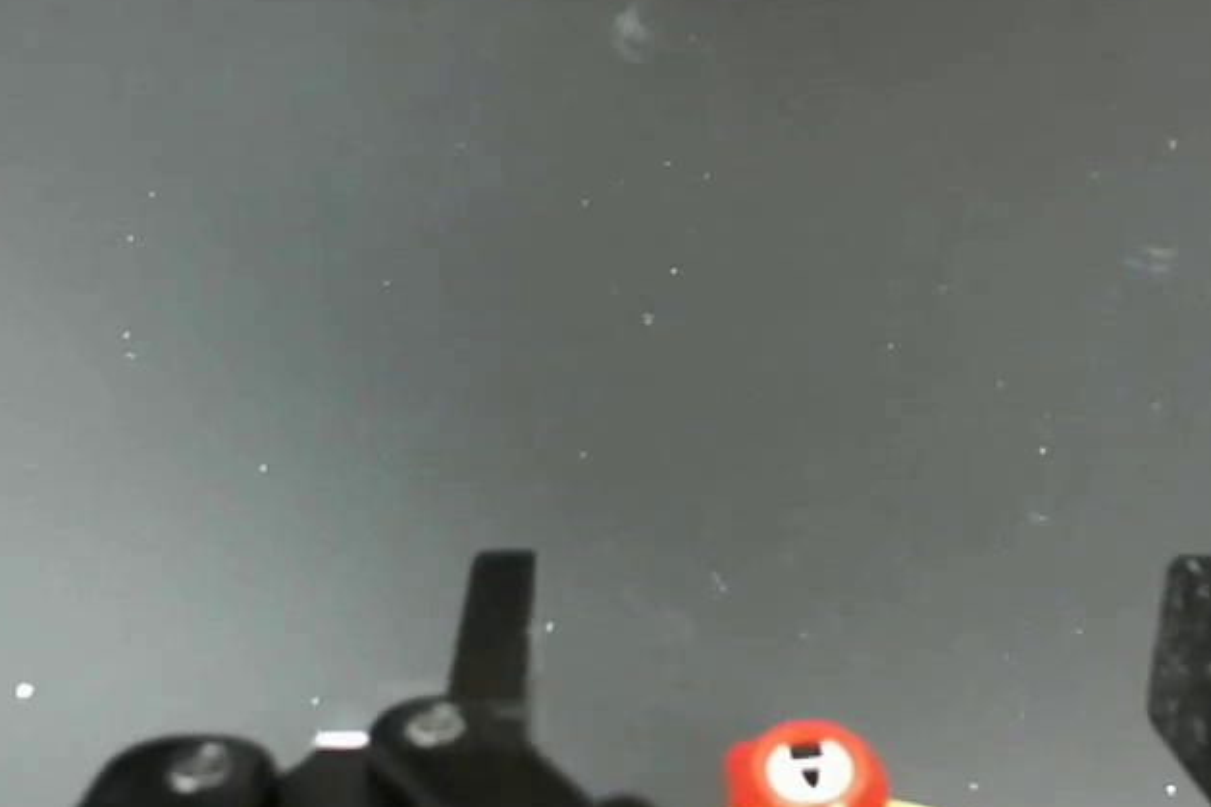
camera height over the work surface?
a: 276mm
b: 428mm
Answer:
a
